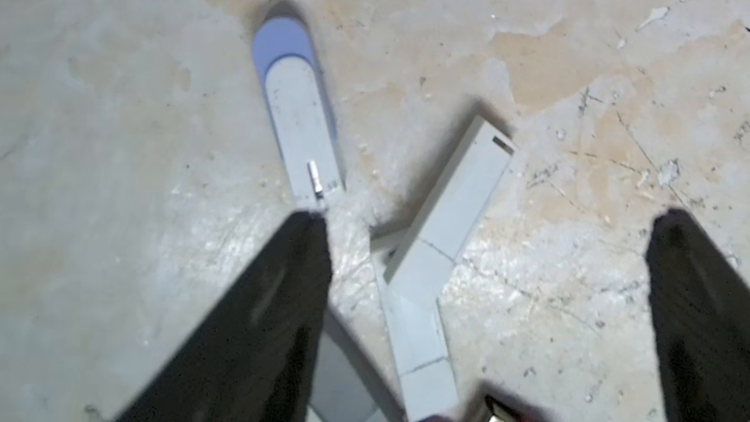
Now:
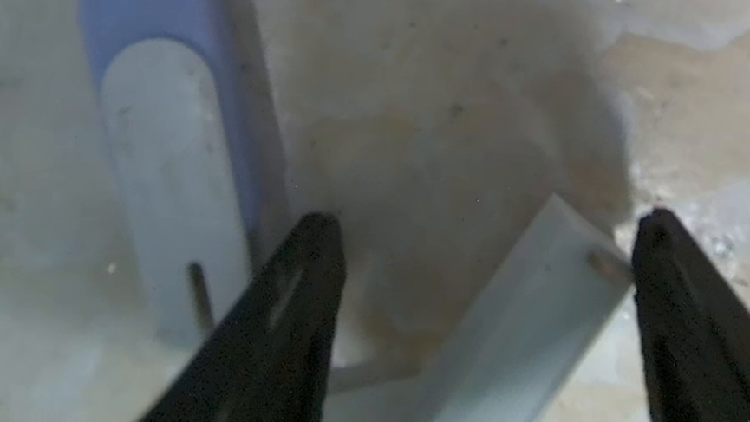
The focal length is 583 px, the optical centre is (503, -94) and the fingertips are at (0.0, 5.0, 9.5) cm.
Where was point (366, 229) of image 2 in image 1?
[384, 147]
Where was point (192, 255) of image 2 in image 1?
[308, 158]
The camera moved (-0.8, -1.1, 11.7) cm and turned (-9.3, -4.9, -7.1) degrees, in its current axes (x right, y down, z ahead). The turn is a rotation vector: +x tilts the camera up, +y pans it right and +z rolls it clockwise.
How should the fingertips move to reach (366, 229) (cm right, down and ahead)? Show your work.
In image 1: (384, 147)
Lens distortion: small
Without the rotation = (384, 147) rotated by (9.3, 4.9, 7.1) degrees = (418, 28)
Shift in y = 28 - 229 = -201 px
Pixels from centre = 28 - (-94) = 122 px
Depth = (focal length * move down - pixels from centre * move ahead) / shift = (583 * (-1.1) - 122 * 11.7) / (-201) = (-641.3 - 1427.4) / (-201) = -2068.7 / (-201) = 10.3 cm
Right of the camera: about -2.4 cm
Down from the camera: about 5.3 cm
Offset = (right, down, depth) - fingertips = (-2.4, 5.3, 10.3) - (0.0, 5.0, 9.5) = (-2.4, 0.3, 0.8) cm
Between the fingers? maybe
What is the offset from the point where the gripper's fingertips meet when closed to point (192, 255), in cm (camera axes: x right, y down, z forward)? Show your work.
In image 1: (308, 158)
Lens distortion: small
Without the rotation = (308, 158) rotated by (9.3, 4.9, 7.1) degrees = (349, 27)
Shift in y = 27 - 255 = -228 px
Pixels from centre = 27 - (-94) = 121 px
Depth = (focal length * move down - pixels from centre * move ahead) / shift = (583 * (-1.1) - 121 * 11.7) / (-228) = (-641.3 - 1415.7) / (-228) = -2057 / (-228) = 9.0 cm
Right of the camera: about -4.8 cm
Down from the camera: about 5.1 cm
Offset = (right, down, depth) - fingertips = (-4.8, 5.1, 9.0) - (0.0, 5.0, 9.5) = (-4.8, 0.1, -0.5) cm
Between the fingers? maybe
